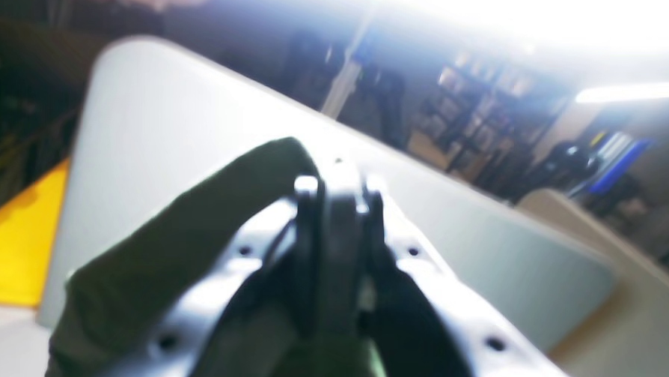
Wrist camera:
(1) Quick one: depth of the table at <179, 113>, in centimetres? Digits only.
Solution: 42.4
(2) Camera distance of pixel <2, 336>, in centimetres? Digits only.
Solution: 52.5
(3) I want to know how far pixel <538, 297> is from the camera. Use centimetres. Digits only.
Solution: 56.2
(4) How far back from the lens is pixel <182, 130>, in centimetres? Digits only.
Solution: 43.2
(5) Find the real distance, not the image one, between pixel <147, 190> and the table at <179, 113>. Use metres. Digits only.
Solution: 0.104
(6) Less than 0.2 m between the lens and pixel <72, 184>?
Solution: nope
